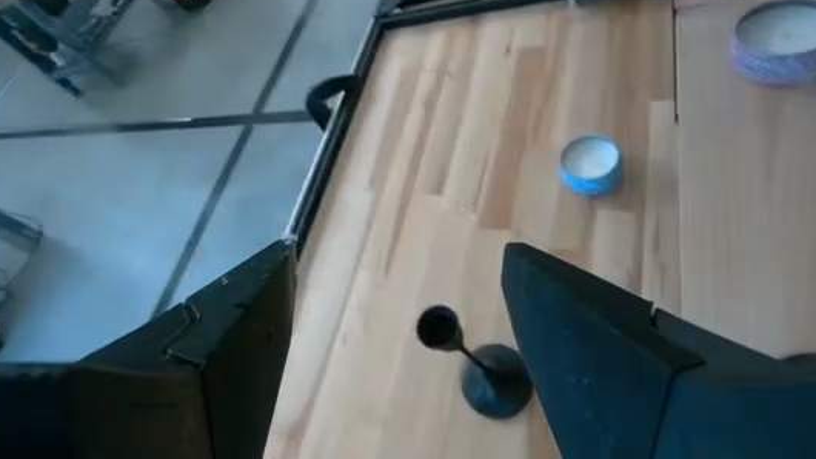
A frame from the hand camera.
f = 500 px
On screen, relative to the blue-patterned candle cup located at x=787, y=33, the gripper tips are lower.
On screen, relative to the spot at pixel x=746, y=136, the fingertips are lower.
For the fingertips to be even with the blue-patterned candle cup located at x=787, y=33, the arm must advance 26.9cm.
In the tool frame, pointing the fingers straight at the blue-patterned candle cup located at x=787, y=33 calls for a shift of 29.6cm to the right and 3.8cm up.
